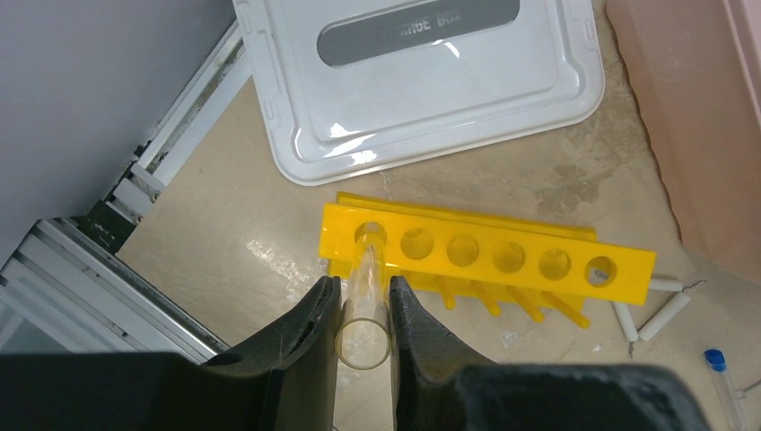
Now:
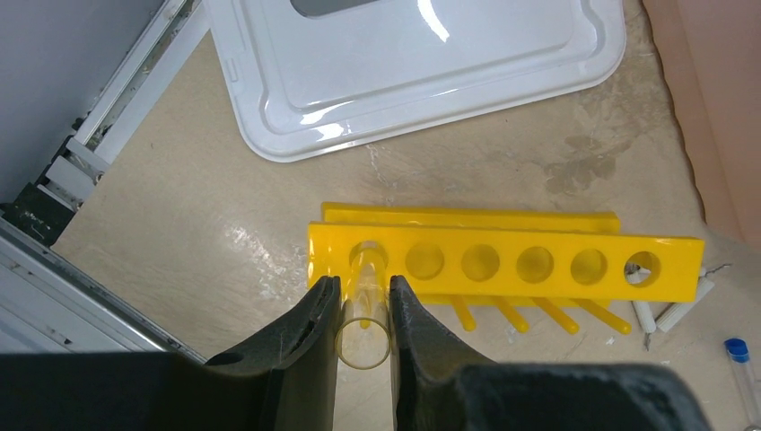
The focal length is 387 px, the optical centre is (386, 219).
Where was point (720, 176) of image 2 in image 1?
[688, 202]
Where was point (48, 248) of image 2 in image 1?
[112, 254]
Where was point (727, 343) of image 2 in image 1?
[706, 353]
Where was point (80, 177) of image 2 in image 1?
[140, 195]
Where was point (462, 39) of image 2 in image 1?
[462, 83]
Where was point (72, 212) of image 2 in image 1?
[132, 225]
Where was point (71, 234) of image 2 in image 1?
[132, 243]
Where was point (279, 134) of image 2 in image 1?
[306, 162]
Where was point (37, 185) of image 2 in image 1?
[105, 202]
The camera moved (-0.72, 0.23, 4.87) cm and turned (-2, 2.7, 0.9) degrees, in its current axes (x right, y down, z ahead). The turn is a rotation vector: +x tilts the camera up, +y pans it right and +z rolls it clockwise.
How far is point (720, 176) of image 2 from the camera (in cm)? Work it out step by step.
In image 1: (688, 202)
Lens distortion: small
Without the rotation = (688, 202) rotated by (2, -2.7, -0.9) degrees = (660, 185)
Shift in x = 660 - 720 = -60 px
Pixels from centre = 660 - 386 = 274 px
Depth = (focal length * move right - pixels from centre * move ahead) / shift = (387 * (-0.72) - 274 * 4.87) / (-60) = (-278.64 - 1334.38) / (-60) = -1613.02 / (-60) = 26.9 cm
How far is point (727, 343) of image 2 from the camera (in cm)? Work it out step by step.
In image 1: (706, 353)
Lens distortion: small
Without the rotation = (706, 353) rotated by (2, -2.7, -0.9) degrees = (675, 329)
Shift in x = 675 - 727 = -52 px
Pixels from centre = 675 - 386 = 289 px
Depth = (focal length * move right - pixels from centre * move ahead) / shift = (387 * (-0.72) - 289 * 4.87) / (-52) = (-278.64 - 1407.43) / (-52) = -1686.07 / (-52) = 32.4 cm
